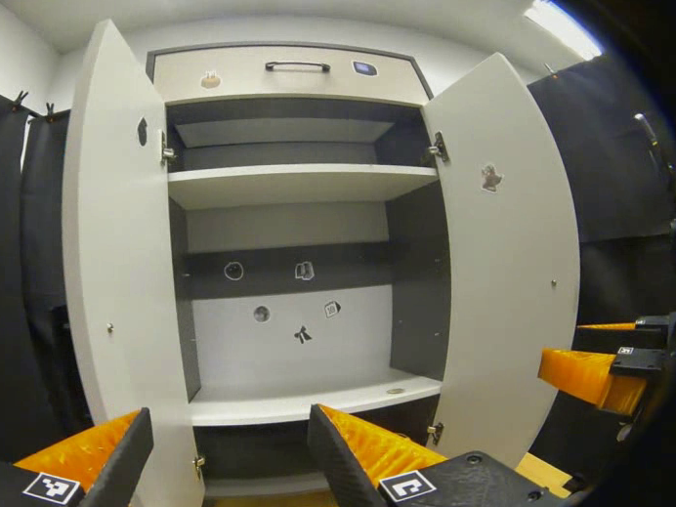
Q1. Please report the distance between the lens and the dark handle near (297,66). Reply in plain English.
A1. Its depth is about 22.3 centimetres.

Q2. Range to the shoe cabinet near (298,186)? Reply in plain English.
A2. That's 25.9 centimetres.

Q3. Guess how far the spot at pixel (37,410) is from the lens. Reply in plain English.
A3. About 23.9 centimetres.

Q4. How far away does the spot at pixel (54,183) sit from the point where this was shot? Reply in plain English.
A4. That's 32.4 centimetres.

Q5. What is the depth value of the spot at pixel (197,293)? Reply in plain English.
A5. Looks like 31.1 centimetres.

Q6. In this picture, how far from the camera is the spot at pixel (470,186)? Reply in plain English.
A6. Its depth is about 21.7 centimetres.

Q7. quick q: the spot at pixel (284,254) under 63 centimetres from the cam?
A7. yes

